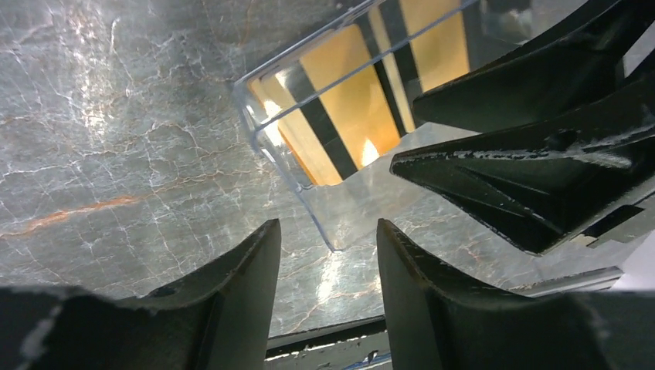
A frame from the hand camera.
Question: Estimate the real-world distance between the point at (589, 137) and the point at (493, 264). Measure in cm.
Answer: Approximately 35.9 centimeters.

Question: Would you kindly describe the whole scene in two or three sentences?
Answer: A clear plastic container holding something with yellow-orange and black bands sits on a grey, cracked-looking surface. Two dark gripper fingers reach in from the bottom edge, and another pair of black, pointed jaw-like parts comes in from the right.

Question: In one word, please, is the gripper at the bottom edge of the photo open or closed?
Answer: Open

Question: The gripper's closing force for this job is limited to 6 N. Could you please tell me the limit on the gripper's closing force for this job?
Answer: The limit is 6 N.

Question: how much behind the spot at (347, 108) is the point at (493, 264)
Measure in cm.
Answer: by 22.5 centimeters

Question: How long would a straight line from the point at (453, 36) to the spot at (347, 108) be? Measure in cm.
Answer: 8.0 centimeters or so.

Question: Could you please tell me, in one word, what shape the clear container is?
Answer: Rectangular

